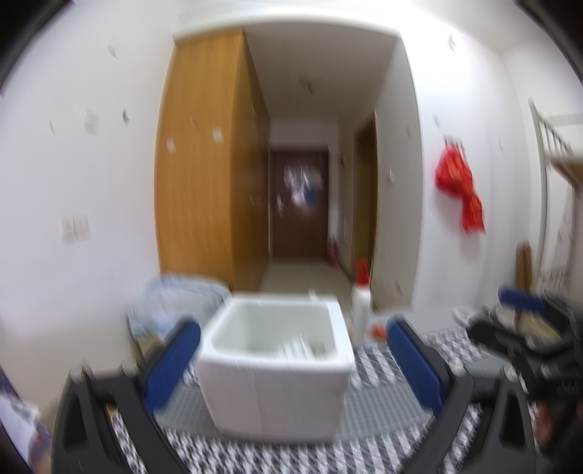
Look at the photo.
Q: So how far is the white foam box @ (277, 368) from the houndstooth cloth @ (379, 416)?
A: about 0.22m
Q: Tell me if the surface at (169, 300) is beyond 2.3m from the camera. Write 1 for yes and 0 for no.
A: 0
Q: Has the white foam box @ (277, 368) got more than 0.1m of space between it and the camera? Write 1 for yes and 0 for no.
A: 1
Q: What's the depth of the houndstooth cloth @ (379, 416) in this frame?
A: about 0.27m
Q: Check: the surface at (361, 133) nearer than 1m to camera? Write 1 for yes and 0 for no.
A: 0
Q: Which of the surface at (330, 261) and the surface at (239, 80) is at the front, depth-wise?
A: the surface at (239, 80)
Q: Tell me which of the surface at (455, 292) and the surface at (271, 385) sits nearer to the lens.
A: the surface at (271, 385)
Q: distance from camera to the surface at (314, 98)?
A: about 2.57m
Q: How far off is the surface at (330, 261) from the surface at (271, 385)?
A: about 3.72m
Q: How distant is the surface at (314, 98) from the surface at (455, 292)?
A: about 2.89m
